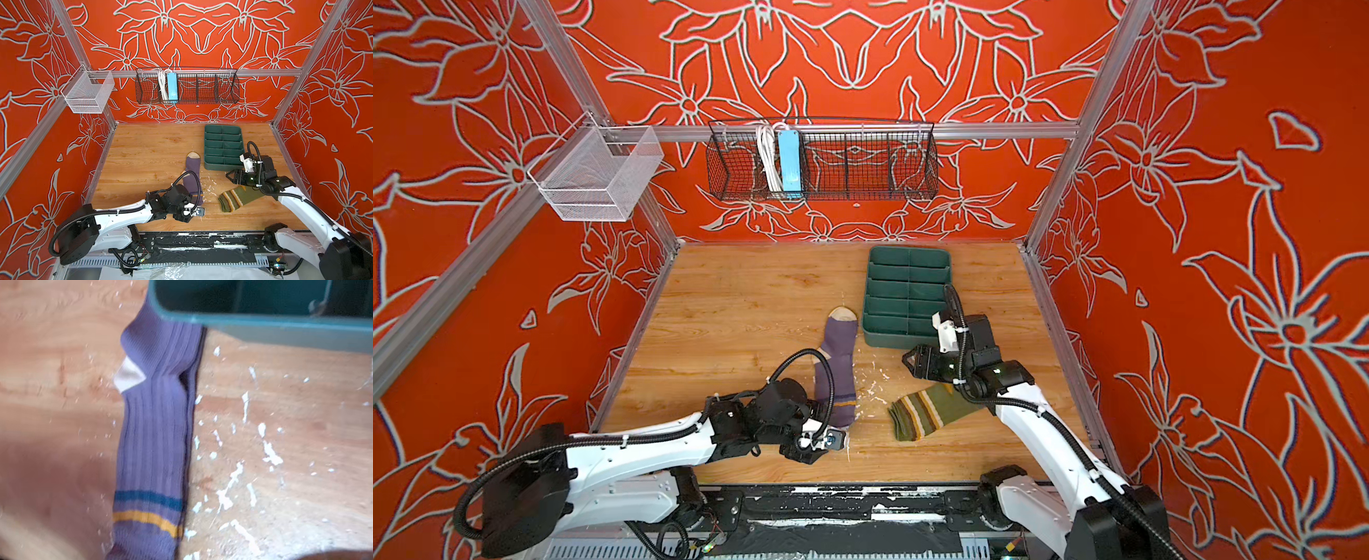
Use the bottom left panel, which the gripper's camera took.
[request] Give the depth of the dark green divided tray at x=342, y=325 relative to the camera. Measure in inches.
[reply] 4.6 inches
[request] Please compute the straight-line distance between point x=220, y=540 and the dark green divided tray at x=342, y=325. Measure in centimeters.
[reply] 19.1 centimeters
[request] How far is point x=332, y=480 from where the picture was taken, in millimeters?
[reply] 194 millimeters
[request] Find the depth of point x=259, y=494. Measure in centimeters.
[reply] 23.3 centimeters
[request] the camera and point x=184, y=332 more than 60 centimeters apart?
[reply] no
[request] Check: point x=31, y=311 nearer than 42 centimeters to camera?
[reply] no
